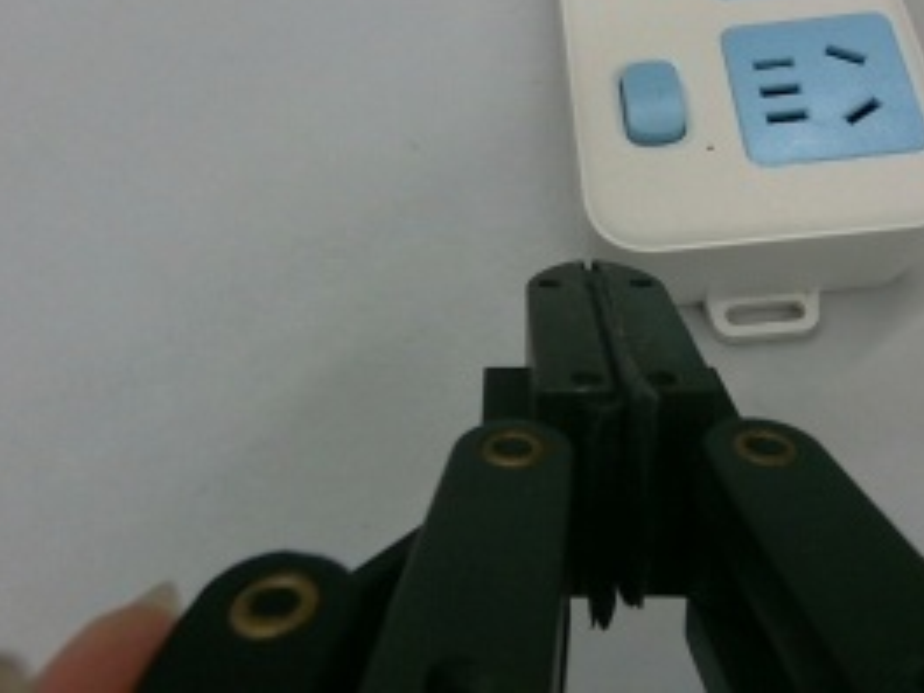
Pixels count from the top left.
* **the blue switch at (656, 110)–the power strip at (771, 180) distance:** 2.6 cm
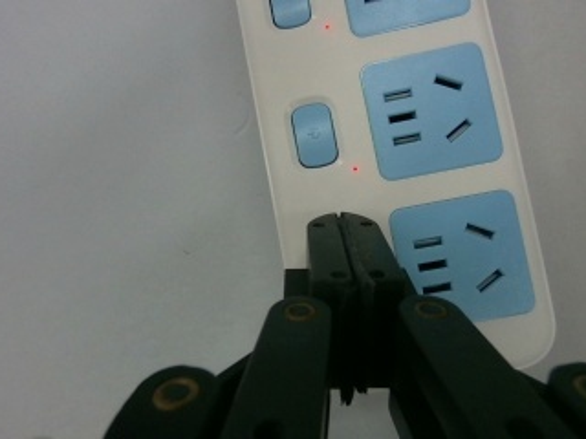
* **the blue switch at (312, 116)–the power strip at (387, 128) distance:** 2.2 cm
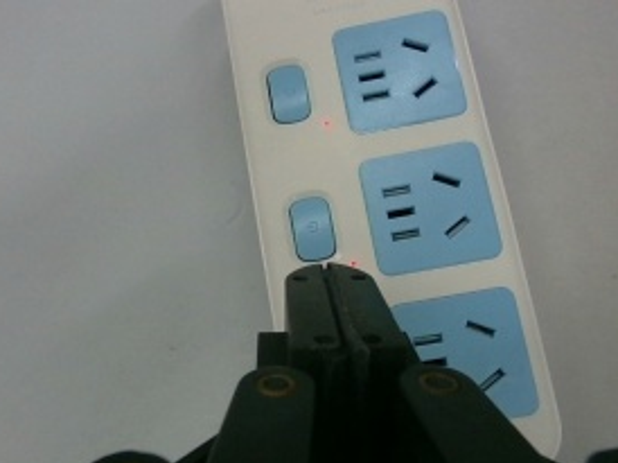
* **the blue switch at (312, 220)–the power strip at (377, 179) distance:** 2.2 cm
